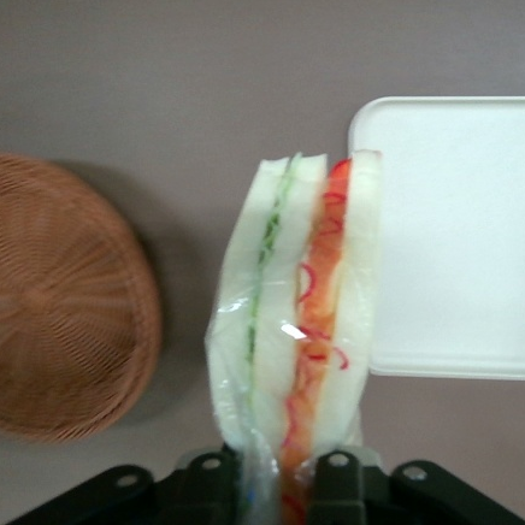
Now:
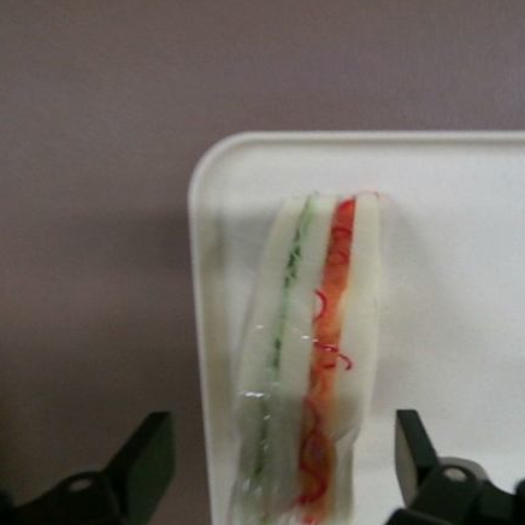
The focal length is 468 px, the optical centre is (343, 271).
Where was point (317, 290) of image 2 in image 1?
moved
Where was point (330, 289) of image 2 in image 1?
moved
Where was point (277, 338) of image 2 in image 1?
moved
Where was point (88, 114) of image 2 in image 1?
[287, 87]
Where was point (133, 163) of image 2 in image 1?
[311, 114]
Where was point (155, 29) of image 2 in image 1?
[330, 40]
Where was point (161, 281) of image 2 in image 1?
hidden
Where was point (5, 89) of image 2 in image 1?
[239, 72]
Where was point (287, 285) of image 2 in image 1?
moved
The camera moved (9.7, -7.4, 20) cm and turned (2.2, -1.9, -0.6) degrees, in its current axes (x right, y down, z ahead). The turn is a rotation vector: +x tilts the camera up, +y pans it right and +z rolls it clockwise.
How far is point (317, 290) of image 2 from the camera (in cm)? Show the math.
In image 1: it moved, so can't triangulate
Depth ≈ 19.8 cm
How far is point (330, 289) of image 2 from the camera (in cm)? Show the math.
In image 1: it moved, so can't triangulate
Depth ≈ 19.9 cm
